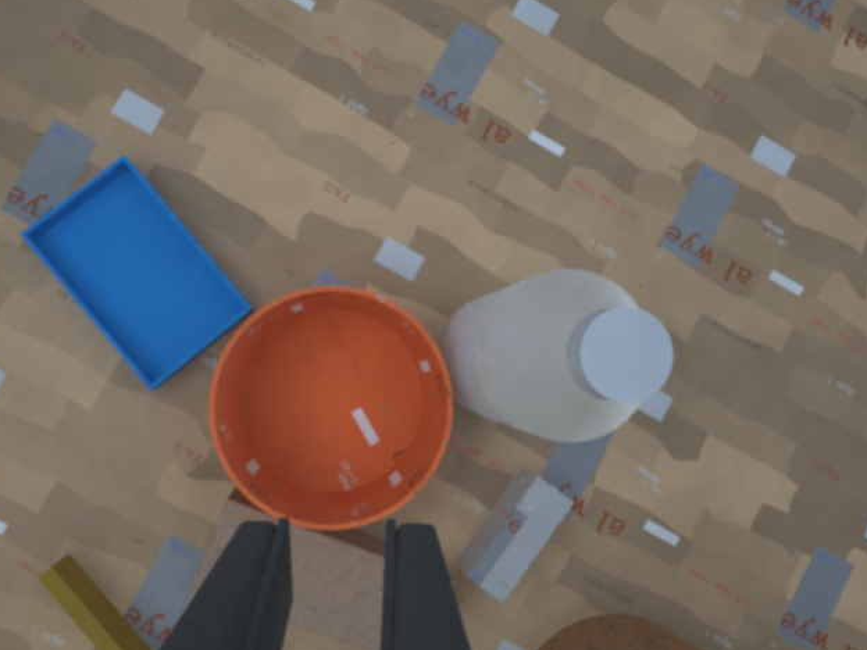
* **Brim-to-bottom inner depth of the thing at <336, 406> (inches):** 2.3 inches
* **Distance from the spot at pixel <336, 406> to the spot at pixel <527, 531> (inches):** 4.6 inches
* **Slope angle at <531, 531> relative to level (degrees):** 0°
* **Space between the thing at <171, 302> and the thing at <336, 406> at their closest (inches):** 0.4 inches
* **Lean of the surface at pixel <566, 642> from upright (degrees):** 4°
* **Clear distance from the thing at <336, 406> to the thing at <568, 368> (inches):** 0.2 inches
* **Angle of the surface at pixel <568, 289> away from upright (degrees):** 31°
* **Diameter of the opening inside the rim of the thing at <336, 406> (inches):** 4.1 inches
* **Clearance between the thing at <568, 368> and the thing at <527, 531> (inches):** 1.1 inches
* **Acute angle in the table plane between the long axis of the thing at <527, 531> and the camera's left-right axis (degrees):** 53°
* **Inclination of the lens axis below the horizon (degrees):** 81°
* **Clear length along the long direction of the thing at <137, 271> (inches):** 3.8 inches
